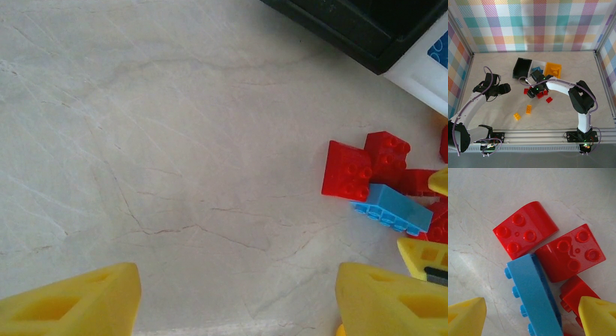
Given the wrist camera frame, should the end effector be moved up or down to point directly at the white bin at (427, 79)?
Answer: up
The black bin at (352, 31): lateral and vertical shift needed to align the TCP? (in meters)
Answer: 0.085 metres right, 0.068 metres up
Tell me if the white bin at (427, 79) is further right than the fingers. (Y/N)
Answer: Y
